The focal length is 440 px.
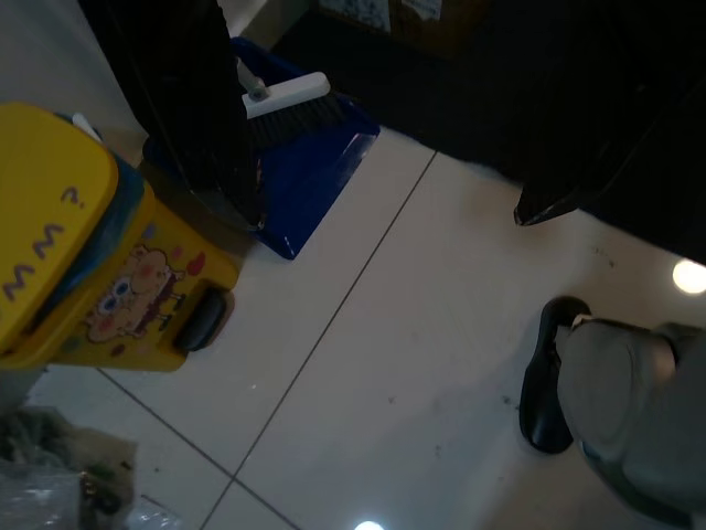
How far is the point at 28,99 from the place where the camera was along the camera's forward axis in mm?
483

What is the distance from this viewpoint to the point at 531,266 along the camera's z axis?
0.61m

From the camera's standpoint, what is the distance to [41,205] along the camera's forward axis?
37.7 cm

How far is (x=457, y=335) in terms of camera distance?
1.965 feet

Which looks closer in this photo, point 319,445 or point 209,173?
point 209,173

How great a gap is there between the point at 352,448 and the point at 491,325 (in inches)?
9.83

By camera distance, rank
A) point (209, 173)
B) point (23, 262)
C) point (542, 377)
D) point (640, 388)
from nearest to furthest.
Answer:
point (209, 173)
point (640, 388)
point (23, 262)
point (542, 377)

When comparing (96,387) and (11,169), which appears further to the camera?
(96,387)

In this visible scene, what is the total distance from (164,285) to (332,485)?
0.33m

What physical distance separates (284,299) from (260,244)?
99 mm

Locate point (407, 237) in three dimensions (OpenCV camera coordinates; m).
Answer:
(0.080, -0.051, 0.648)

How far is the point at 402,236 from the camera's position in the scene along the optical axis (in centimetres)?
65.0

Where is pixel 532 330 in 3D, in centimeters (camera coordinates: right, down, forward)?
(23.9, 7.8, 58.4)

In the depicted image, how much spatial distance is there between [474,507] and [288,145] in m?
0.59

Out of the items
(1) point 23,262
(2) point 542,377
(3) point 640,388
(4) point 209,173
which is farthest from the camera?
(2) point 542,377

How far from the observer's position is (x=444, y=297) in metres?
0.62

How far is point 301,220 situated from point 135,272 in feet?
0.93

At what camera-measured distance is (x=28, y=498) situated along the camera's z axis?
1.723 feet

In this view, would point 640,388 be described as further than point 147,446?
No

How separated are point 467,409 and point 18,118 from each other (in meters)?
0.59

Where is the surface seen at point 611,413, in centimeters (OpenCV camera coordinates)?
(14.3, 7.8, 24.0)

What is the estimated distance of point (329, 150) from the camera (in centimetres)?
70.5

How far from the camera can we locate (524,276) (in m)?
0.60
